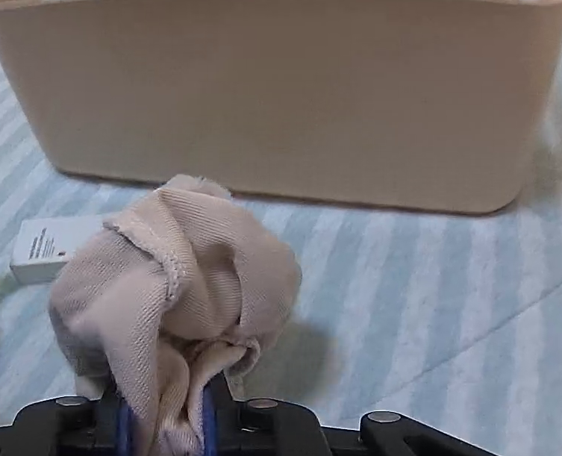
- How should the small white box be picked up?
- Grip it gently by opposite sides, without crushing it.
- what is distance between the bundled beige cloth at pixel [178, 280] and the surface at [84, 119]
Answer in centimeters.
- 18.4 cm
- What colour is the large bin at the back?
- Beige or light tan
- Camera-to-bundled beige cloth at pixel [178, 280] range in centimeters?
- 11.1 cm
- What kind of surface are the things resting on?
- They are resting on a pale blue and white striped fabric surface.
